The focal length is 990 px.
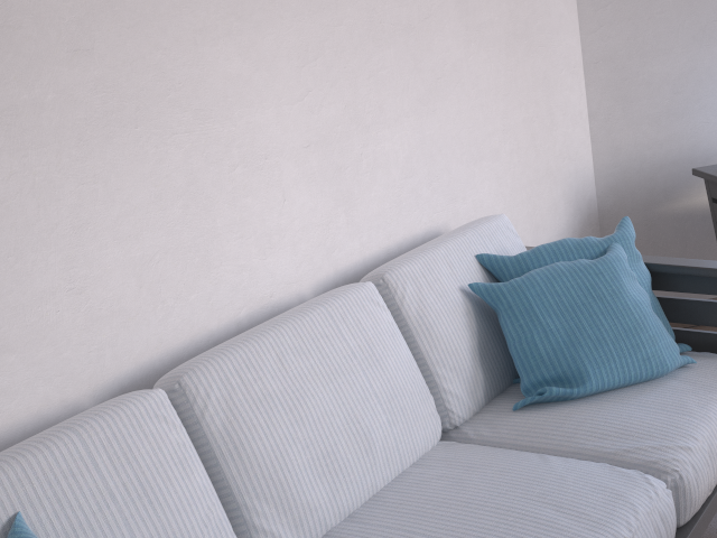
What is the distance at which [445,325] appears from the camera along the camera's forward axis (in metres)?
2.35

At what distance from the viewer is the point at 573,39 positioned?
11.8 feet

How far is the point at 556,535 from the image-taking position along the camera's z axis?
1779 mm

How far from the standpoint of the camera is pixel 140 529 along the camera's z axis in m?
1.57

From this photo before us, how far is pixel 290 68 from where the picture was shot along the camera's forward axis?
7.49 ft

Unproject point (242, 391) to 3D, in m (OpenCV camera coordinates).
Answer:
(-0.21, 0.23, 1.84)

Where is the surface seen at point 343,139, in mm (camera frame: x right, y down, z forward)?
(-38, -321, 2459)

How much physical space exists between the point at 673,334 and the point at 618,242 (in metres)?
0.27

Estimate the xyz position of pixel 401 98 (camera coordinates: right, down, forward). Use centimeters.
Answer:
(12, -46, 268)

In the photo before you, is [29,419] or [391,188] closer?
[29,419]

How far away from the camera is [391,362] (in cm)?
216

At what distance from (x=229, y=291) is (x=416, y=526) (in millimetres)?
629

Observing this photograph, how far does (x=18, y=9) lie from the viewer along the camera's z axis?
1662 millimetres

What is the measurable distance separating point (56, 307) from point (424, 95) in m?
1.37

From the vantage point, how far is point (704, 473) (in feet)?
6.88

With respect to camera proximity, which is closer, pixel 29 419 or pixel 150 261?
pixel 29 419

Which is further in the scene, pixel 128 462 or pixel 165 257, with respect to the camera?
pixel 165 257

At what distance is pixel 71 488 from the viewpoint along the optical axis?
4.96ft

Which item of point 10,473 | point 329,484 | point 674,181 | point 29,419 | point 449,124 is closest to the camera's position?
point 10,473

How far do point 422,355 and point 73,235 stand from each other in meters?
0.88

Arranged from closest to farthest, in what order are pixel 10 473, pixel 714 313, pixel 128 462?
pixel 10 473, pixel 128 462, pixel 714 313

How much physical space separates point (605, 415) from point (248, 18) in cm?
117

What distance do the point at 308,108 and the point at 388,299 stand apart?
49 cm
